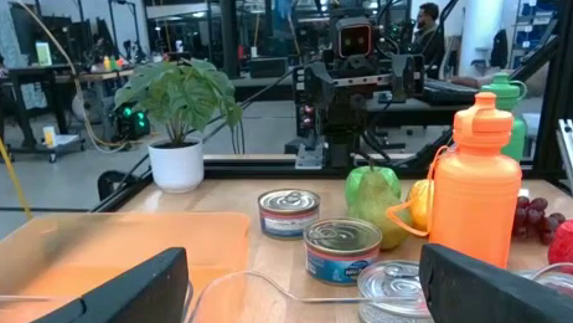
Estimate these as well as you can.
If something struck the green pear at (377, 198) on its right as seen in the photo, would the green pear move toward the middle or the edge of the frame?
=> The middle
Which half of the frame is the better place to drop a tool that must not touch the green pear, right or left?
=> Left
